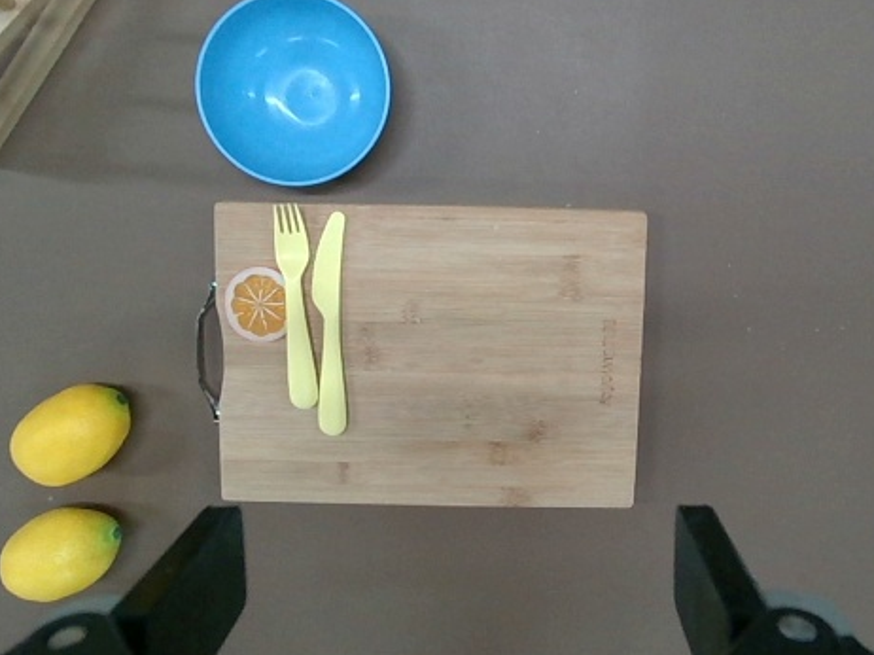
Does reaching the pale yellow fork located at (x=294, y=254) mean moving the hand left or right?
Left.
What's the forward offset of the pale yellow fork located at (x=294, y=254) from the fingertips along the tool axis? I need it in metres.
0.394 m.
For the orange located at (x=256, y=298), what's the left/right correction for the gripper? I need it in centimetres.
18.3 cm to the left.
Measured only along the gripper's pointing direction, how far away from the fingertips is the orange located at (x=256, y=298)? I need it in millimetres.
397 mm.
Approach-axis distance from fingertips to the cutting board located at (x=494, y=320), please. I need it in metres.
0.403 m.
